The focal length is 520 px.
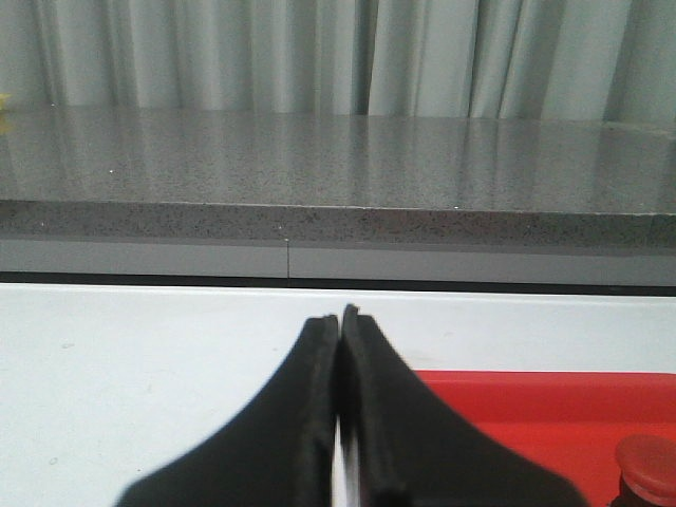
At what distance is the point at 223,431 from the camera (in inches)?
2.90

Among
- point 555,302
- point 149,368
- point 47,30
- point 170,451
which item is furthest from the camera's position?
point 47,30

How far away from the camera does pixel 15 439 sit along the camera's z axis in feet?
1.177

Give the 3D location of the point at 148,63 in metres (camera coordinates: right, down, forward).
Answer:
(-0.398, -0.347, 1.089)

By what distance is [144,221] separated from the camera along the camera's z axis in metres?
0.545

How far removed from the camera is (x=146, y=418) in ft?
1.252

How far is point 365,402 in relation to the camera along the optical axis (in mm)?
82

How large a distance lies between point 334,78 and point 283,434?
1.068 meters

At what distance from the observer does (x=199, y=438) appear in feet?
1.195

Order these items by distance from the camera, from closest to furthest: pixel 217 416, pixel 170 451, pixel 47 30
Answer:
pixel 170 451 < pixel 217 416 < pixel 47 30

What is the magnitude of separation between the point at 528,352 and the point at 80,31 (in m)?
1.057

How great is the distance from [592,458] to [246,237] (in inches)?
14.42

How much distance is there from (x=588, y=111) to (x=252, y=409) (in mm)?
1213

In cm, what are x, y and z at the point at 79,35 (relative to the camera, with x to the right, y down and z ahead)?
(-53.2, -39.9, 107.2)

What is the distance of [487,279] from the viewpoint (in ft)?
1.908

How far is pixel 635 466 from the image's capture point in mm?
251

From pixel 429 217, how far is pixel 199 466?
0.490 metres

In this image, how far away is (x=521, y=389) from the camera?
380 mm

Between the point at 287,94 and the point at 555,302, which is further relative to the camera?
the point at 287,94

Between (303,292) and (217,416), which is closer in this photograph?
(217,416)

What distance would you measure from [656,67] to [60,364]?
122.5 centimetres

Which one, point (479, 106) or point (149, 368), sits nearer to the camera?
point (149, 368)

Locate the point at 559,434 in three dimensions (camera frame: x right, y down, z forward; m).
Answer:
(0.157, 0.146, 0.372)
